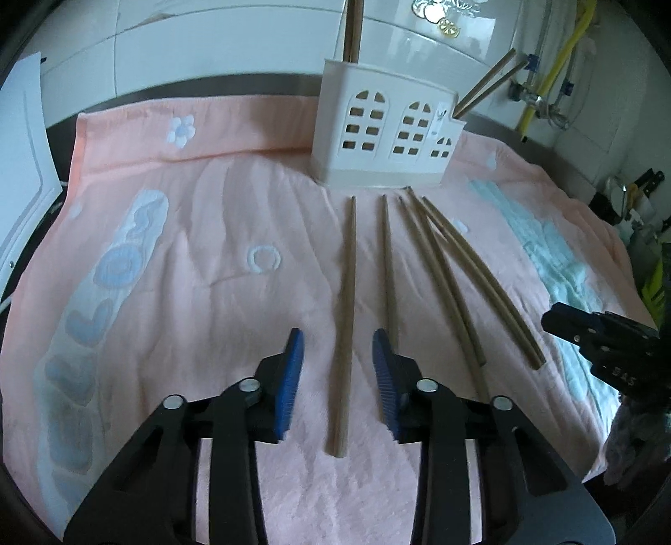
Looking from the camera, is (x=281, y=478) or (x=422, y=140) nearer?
(x=281, y=478)

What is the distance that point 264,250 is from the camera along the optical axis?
200mm

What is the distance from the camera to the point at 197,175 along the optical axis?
0.262m

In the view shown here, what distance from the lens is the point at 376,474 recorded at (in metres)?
0.106

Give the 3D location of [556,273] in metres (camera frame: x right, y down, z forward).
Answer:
(0.293, 0.002, 0.256)

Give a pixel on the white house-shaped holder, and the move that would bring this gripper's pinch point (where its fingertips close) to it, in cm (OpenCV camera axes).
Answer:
(386, 130), offset (5.2, -18.7, 11.6)

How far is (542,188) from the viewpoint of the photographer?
451mm

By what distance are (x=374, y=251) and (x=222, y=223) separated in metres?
0.138

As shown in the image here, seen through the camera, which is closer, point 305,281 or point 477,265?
point 305,281

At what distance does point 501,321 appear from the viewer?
19.3 cm

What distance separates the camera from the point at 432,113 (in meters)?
0.241

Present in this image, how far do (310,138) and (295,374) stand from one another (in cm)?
32.0

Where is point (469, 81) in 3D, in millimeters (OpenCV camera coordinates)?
(240, -349, 332)

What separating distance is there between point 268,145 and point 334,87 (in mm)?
140

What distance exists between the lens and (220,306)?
159mm

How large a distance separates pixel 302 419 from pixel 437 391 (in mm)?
83

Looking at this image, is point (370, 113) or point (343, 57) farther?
point (370, 113)

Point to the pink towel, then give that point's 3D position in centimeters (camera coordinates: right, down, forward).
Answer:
[210, 235], at (-11.0, -3.1, 20.1)

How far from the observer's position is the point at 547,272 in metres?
0.259
